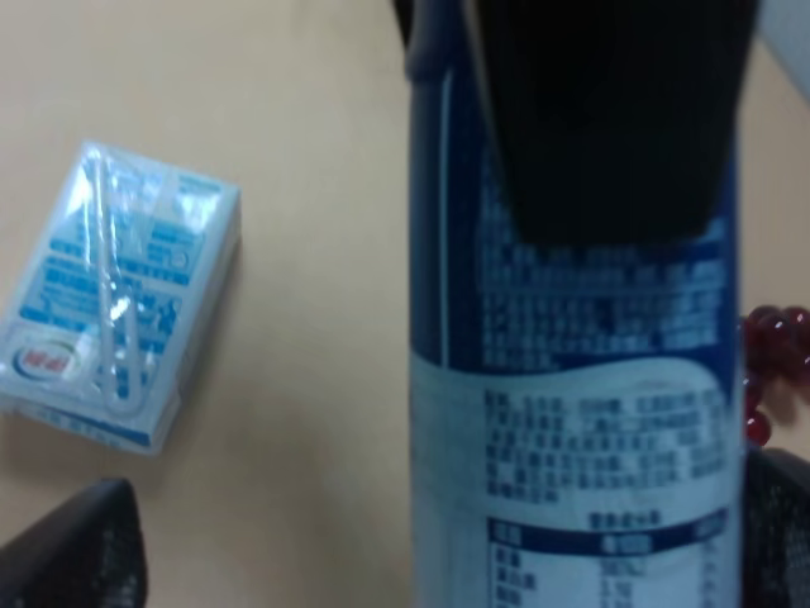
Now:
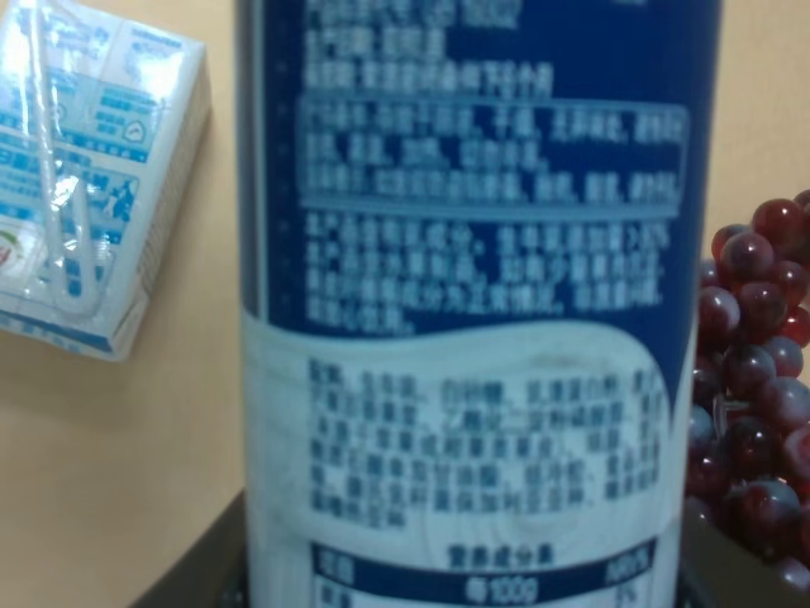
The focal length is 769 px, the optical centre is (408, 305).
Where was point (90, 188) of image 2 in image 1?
[140, 306]
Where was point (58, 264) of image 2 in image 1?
[111, 370]
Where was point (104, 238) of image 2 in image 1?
[150, 349]
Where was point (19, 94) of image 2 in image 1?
[83, 229]
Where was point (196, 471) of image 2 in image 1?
[216, 558]
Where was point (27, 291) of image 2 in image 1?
[82, 394]
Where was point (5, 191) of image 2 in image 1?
[67, 309]
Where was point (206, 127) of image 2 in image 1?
[235, 252]
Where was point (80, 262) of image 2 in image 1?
[128, 369]
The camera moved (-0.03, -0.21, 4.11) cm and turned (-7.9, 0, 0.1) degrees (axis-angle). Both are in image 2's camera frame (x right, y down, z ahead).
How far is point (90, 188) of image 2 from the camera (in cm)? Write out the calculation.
Match in image 1: (140, 306)
Lens distortion: small
Without the rotation = (140, 306) rotated by (7.9, 0, -0.1) degrees = (137, 200)
Parallax in x = 137 - 90 = 47 px
Pixels from centre = 137 - 408 = -271 px
Depth = (focal length * move right - pixels from centre * move ahead) / parallax = (769 * (-0.03) - (-271) * 4.11) / 47 = (-23.07 - (-1113.81)) / 47 = 1090.74 / 47 = 23.2 cm
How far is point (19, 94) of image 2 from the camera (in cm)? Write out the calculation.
Match in image 1: (83, 229)
Lens distortion: small
Without the rotation = (83, 229) rotated by (7.9, 0, -0.1) degrees = (75, 120)
Parallax in x = 75 - 19 = 56 px
Pixels from centre = 75 - 408 = -333 px
Depth = (focal length * move right - pixels from centre * move ahead) / parallax = (769 * (-0.03) - (-333) * 4.11) / 56 = (-23.07 - (-1368.63)) / 56 = 1345.56 / 56 = 24.0 cm
